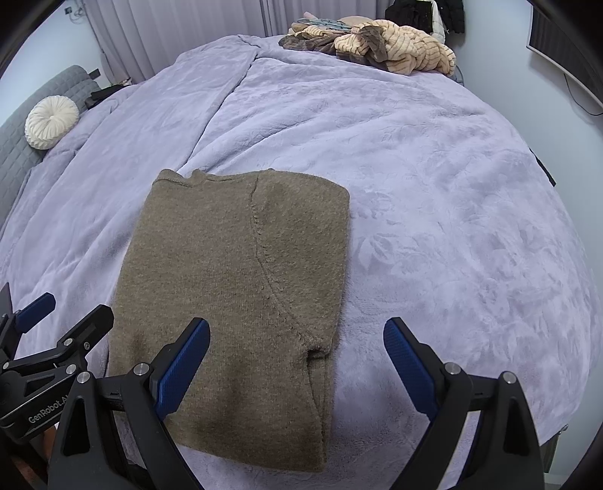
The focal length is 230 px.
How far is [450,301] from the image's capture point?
17.6cm

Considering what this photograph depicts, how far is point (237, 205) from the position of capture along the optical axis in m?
0.220

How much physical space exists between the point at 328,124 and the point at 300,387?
355 mm

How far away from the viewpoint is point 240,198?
0.736ft

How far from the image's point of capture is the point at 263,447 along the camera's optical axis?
11.6 cm

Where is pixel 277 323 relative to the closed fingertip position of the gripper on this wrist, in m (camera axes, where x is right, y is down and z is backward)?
(-0.014, 0.011, -0.032)

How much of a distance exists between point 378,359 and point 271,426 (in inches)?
3.76

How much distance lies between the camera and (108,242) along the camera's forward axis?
25.4cm

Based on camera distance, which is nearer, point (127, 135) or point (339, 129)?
point (339, 129)

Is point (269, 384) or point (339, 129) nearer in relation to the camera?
point (269, 384)

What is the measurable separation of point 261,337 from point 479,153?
40.9cm

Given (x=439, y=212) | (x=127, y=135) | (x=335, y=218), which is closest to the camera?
(x=335, y=218)

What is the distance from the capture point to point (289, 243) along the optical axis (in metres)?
0.188

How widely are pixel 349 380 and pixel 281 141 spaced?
0.322 meters

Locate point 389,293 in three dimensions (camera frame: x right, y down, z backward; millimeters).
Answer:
(82, 32, -189)

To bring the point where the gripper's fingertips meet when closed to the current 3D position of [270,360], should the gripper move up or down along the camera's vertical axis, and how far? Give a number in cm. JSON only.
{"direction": "down", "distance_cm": 3.5}

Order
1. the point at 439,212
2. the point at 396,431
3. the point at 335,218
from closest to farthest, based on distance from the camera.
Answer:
1. the point at 396,431
2. the point at 335,218
3. the point at 439,212

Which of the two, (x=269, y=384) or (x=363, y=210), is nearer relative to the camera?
(x=269, y=384)

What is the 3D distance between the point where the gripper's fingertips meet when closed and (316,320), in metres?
0.035

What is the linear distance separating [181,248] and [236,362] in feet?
0.376

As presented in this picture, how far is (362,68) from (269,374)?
64.0cm

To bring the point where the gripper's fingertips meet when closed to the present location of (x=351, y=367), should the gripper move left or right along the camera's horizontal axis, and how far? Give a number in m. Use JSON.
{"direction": "right", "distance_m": 0.043}

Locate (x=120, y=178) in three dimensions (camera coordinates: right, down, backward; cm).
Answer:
(-33.3, -14.9, -33.0)

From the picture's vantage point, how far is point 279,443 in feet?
0.385

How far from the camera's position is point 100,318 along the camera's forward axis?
0.114 metres

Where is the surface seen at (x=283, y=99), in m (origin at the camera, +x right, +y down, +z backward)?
(-0.023, -0.305, -0.373)

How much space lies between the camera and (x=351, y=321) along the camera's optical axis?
0.181 meters
